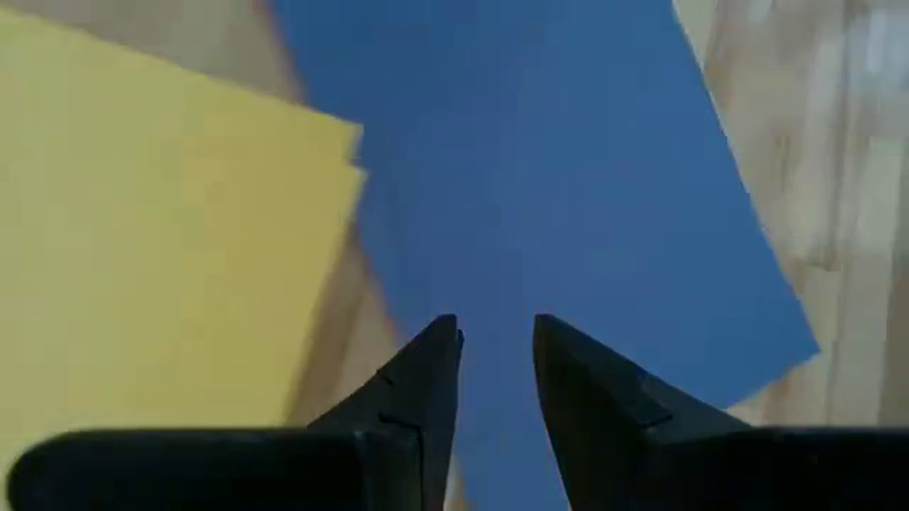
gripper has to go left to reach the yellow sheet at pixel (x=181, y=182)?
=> yes
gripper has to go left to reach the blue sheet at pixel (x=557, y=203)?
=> no
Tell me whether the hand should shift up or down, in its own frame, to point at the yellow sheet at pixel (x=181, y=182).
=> In the gripper's own frame, the vertical direction toward the yellow sheet at pixel (x=181, y=182) is up.
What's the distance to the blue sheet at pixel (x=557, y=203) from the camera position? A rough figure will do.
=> The z-distance from the camera to the blue sheet at pixel (x=557, y=203) is 25 cm.
